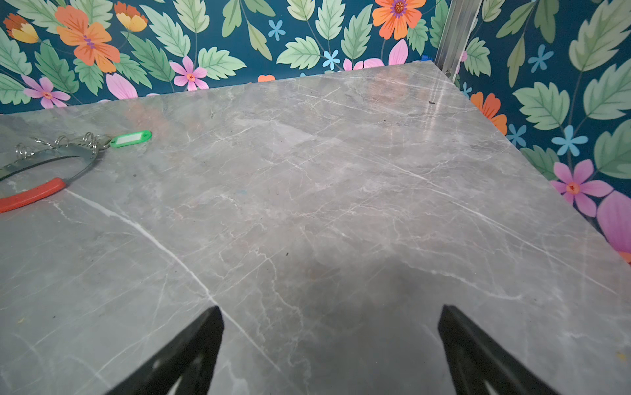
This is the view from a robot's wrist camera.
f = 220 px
Are the gripper fingertips closer than 90 centimetres to the green tag?
=> yes
